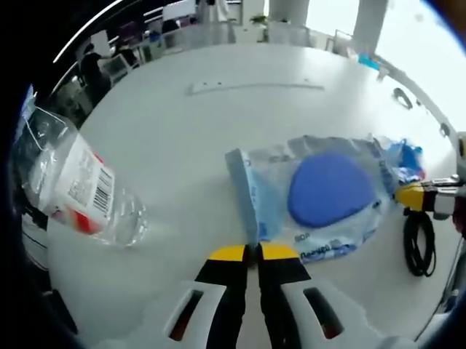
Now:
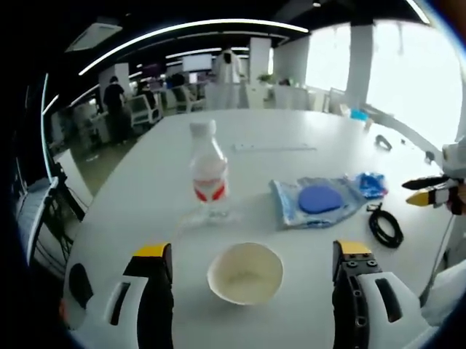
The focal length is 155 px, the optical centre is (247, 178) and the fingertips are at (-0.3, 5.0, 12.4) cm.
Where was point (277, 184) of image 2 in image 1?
[245, 159]
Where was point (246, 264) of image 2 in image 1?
out of view
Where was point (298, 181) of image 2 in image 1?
[291, 145]
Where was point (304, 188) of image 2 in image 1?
[303, 161]
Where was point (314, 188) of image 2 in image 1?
[321, 162]
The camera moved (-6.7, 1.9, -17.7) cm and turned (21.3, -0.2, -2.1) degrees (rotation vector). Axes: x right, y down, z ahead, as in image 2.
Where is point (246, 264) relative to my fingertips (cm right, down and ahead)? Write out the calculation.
Same point in image 1: out of view, so can't triangulate
Depth ≈ 16.6 cm
Right of the camera ≈ -0.1 cm
Down from the camera ≈ 10.3 cm
Offset = (right, down, depth) - fingertips = (-0.1, 10.3, 16.6) - (-0.3, 5.0, 12.4) = (0.2, 5.3, 4.2) cm
Between the fingers? no
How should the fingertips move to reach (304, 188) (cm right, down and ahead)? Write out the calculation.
Same point in image 1: (303, 161)
Lens distortion: small
Corrected for the turn = (303, 161) rotated by (-21.3, 0.2, 2.1) degrees = (305, 222)
Shift in y = 222 - 188 = 34 px
Pixels from centre = 222 - 178 = 44 px
Depth = (focal length · move down - pixels from centre · move ahead) / shift = (155 · 1.9 - 44 · (-17.7)) / 34 = (294.5 - (-778.8)) / 34 = 1073.3 / 34 = 31.6 cm
Right of the camera ≈ 12.2 cm
Down from the camera ≈ 2.2 cm
Offset = (right, down, depth) - fingertips = (12.2, 2.2, 31.6) - (-0.3, 5.0, 12.4) = (12.5, -2.8, 19.2) cm
Between the fingers? no
